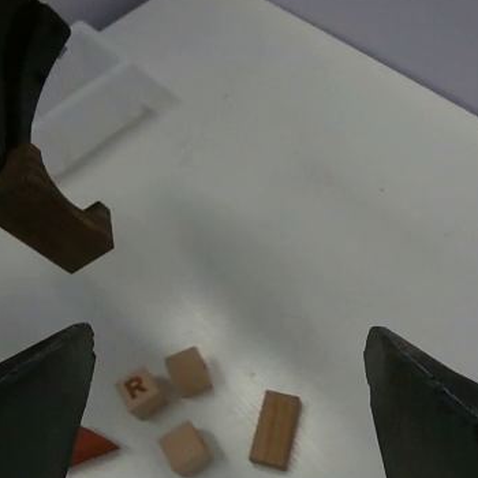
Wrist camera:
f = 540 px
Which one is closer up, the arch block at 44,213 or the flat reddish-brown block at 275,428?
the arch block
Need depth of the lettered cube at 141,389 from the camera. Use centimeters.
45.7 centimeters
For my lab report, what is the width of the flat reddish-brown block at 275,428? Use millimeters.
31 millimeters
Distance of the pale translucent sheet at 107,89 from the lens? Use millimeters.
610 millimeters
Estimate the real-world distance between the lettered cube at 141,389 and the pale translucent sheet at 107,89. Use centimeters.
35.1 centimeters
